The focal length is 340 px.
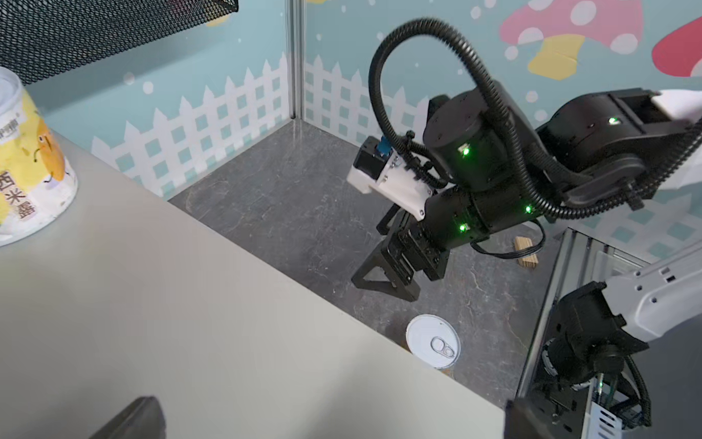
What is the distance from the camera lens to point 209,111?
2.451 ft

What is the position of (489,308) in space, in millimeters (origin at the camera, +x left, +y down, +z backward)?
(-235, 142, -603)

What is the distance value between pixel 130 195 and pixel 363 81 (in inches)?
28.17

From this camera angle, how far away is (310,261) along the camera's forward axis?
2.067 ft

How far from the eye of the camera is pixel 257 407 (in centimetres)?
13.7

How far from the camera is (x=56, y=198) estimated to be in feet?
0.62

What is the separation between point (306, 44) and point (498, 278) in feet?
2.24

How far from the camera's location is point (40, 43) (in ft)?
1.07

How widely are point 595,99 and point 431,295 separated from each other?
39.0cm

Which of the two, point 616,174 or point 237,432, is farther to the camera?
point 616,174

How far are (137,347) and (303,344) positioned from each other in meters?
0.07

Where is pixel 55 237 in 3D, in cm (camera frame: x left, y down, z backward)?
(16.8, 1.0, -18.3)

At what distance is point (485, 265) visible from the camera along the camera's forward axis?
66.7cm

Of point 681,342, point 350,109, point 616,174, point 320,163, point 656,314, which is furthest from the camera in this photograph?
point 350,109

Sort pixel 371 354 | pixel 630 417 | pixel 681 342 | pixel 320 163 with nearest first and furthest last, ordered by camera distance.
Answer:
pixel 371 354 → pixel 630 417 → pixel 681 342 → pixel 320 163

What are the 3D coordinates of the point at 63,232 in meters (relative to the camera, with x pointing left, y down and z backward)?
(0.165, 0.007, -0.185)

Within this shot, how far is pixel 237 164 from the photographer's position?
0.81m

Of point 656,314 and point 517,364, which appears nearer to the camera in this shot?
point 656,314

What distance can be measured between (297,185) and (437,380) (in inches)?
25.75

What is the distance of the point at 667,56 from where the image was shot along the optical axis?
537 mm

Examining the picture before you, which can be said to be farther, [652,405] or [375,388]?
[652,405]

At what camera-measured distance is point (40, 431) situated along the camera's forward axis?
0.402 feet

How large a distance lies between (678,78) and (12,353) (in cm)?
79.0
